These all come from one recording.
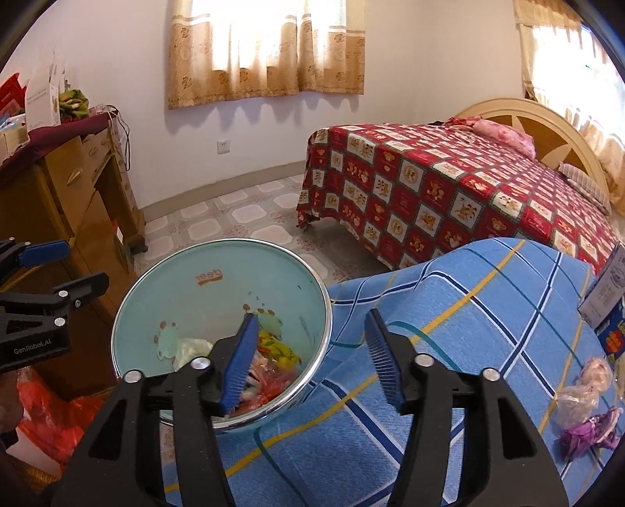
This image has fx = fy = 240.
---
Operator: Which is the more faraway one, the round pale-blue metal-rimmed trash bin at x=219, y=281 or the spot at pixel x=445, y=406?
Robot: the round pale-blue metal-rimmed trash bin at x=219, y=281
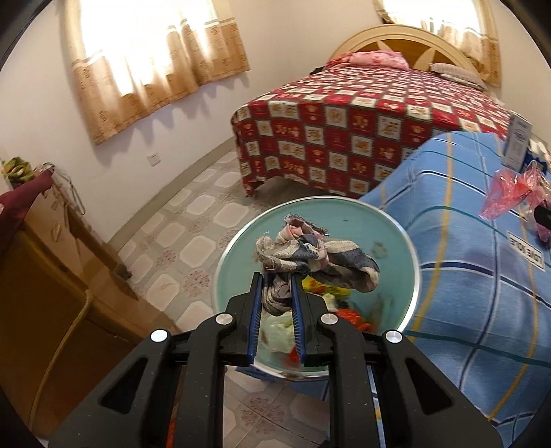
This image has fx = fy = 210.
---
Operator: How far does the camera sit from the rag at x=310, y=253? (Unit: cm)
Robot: 12.0 centimetres
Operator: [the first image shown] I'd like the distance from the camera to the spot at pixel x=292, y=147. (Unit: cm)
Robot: 178.6 centimetres
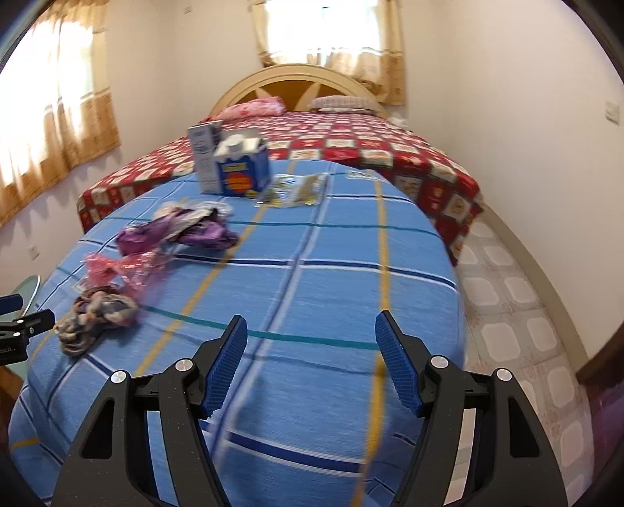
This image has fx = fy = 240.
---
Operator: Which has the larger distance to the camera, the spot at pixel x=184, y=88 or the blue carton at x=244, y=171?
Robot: the spot at pixel x=184, y=88
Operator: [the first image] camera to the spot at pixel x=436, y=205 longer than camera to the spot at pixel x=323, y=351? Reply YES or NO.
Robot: YES
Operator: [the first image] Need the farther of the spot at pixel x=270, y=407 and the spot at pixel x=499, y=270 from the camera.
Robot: the spot at pixel x=499, y=270
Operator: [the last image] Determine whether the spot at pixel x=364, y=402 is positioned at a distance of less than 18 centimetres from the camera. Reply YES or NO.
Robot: YES
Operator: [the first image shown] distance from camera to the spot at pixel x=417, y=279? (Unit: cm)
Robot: 27.6 centimetres
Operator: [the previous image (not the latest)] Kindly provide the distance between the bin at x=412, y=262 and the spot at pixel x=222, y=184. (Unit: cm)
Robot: 147.2 centimetres
